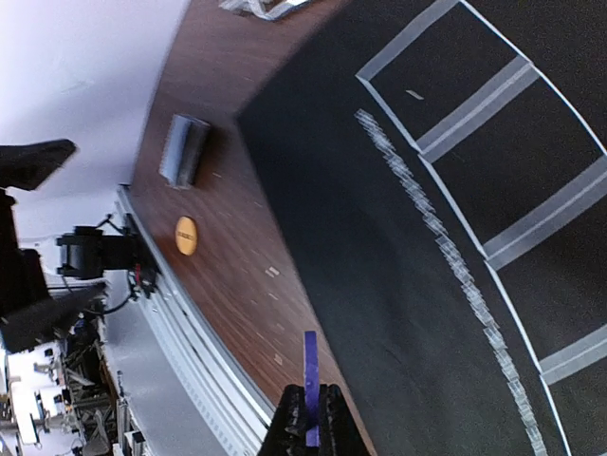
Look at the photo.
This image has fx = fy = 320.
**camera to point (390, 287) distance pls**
0.200 metres.

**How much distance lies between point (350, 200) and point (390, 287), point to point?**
0.065 metres.

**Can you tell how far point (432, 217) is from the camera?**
0.184 metres.

